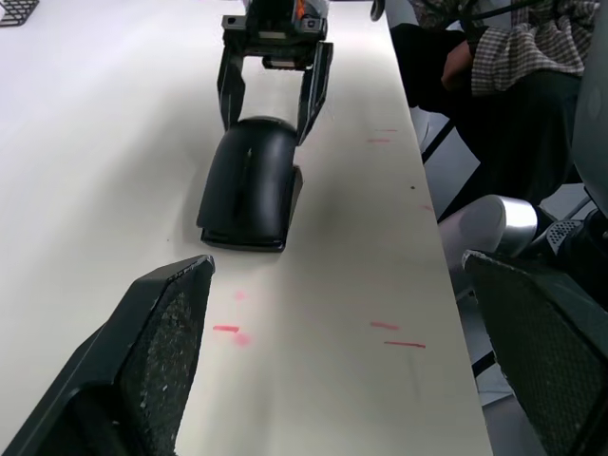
The real-world distance between the surface at <392, 146> and the surface at <396, 415> is approximately 0.229 meters.
The surface at <511, 356> is at a depth of 0.081 meters.
The surface at <176, 423> is at a depth of 0.073 meters.
The surface at <392, 148> lies at a distance from the surface at <511, 356> of about 0.270 meters.
In this photo, of the surface at <396, 415> and the surface at <392, 146>, the one closer to the camera is the surface at <396, 415>.
The surface at <268, 156> has a depth from the camera of 0.251 meters.
Seen from the camera, of the surface at <300, 119> and the surface at <392, 148> the further one is the surface at <392, 148>.
Going straight from the surface at <176, 423> to the surface at <300, 119> covers 0.226 meters.
